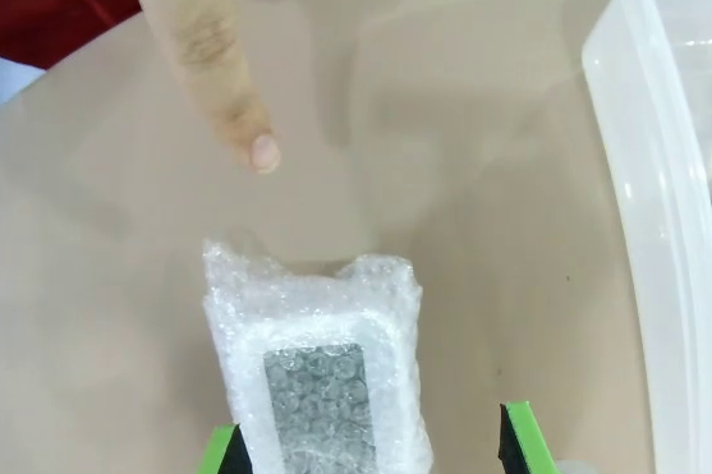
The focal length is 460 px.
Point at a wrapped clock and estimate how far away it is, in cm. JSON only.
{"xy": [317, 427], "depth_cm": 18.6}
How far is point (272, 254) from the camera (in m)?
0.23
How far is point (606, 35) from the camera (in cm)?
16.5
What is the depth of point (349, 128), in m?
0.22
